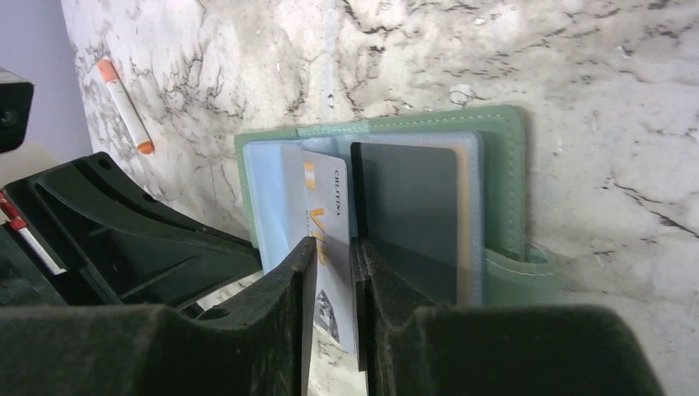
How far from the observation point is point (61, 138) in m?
0.526

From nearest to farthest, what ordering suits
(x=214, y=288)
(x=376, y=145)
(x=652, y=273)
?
(x=652, y=273), (x=376, y=145), (x=214, y=288)

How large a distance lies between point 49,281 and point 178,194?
0.455 ft

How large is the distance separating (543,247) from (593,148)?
32 mm

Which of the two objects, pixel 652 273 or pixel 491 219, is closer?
pixel 652 273

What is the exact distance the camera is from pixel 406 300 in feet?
0.268

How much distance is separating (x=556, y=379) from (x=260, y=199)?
0.580ft

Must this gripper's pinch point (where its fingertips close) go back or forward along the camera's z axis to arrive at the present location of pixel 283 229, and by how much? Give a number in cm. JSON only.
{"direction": "forward", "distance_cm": 3.5}

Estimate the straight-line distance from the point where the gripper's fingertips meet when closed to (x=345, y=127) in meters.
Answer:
0.050

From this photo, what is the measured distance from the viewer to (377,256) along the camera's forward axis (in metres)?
0.120

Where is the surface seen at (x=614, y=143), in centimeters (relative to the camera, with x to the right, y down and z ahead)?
(6.6, -1.4, 8.9)

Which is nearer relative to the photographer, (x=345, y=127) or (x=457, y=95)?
(x=457, y=95)

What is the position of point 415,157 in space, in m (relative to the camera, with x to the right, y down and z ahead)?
(0.021, -0.014, 0.119)

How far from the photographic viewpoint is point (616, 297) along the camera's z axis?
9.6 centimetres

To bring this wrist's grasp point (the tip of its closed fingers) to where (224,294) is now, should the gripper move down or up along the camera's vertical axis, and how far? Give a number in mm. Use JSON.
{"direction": "down", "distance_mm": 58}

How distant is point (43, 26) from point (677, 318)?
2.250 feet

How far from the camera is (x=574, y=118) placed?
3.68 inches

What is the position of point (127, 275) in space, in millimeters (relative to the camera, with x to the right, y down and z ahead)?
(-128, 43, 202)

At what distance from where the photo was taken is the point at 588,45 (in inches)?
3.46

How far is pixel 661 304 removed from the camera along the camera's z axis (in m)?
0.089

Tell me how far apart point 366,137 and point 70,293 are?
0.181m

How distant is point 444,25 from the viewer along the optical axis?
11.2 cm

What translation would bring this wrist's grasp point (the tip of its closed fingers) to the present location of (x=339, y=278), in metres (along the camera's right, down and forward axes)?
(0.001, 0.015, 0.002)

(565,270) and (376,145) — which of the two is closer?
(565,270)

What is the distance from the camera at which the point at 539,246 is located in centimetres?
10.7

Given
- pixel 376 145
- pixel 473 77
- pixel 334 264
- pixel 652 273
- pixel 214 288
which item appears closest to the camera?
pixel 652 273

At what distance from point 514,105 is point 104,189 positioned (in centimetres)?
21.5
